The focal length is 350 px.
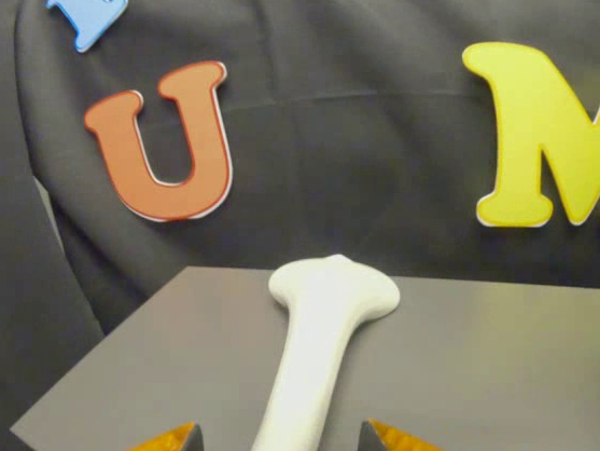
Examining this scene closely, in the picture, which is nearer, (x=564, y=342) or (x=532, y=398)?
(x=532, y=398)

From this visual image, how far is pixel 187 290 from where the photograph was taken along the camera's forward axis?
31.4cm

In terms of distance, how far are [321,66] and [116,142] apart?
0.343m

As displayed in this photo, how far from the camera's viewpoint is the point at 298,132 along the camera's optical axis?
0.471 m

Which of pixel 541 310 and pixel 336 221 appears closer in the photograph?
pixel 541 310

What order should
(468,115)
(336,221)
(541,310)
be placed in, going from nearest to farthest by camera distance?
(541,310)
(468,115)
(336,221)

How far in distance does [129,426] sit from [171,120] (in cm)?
47.4

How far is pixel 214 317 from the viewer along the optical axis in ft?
0.871

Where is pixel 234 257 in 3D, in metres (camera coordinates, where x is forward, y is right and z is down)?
(0.577, -0.111, 0.060)

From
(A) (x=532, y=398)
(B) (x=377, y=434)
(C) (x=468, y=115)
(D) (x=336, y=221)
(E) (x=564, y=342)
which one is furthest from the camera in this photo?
(D) (x=336, y=221)

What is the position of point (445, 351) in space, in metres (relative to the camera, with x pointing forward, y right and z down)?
(0.201, 0.098, 0.090)

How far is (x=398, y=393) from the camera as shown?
17.1cm

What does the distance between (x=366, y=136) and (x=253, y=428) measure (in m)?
0.418

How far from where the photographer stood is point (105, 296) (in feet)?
2.038

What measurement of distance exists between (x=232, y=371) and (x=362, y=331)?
0.097 metres

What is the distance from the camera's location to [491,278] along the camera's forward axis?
0.493 metres

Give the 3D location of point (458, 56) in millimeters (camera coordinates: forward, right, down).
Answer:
(383, 213, -279)

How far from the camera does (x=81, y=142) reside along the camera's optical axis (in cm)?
50.3

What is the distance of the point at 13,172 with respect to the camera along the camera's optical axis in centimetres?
44.3

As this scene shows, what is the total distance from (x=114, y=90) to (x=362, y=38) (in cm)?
38.4

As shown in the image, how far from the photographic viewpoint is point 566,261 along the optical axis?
44.1cm

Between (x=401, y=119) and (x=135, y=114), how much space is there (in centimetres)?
39.6

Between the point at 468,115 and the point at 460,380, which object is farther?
the point at 468,115
